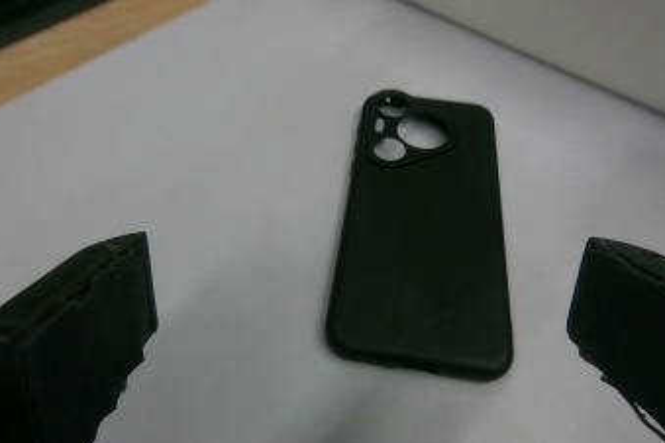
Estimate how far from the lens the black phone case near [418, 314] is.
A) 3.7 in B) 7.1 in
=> B)
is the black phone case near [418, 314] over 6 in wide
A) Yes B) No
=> B)
